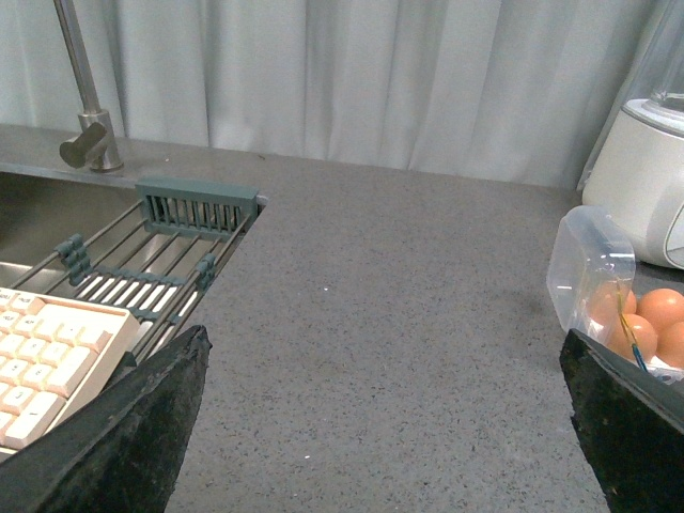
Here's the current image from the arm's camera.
the sink rack at (x=161, y=258) distance to camera	60 centimetres.
dist the point at (x=642, y=277) to the sink rack at (x=161, y=258)	63 centimetres.
the point at (x=340, y=392) depth value	34 centimetres.
the point at (x=642, y=277) depth from viewpoint	51 centimetres.
the point at (x=83, y=328) depth from viewpoint	33 centimetres.
the point at (x=510, y=192) depth (from camera)	69 centimetres.
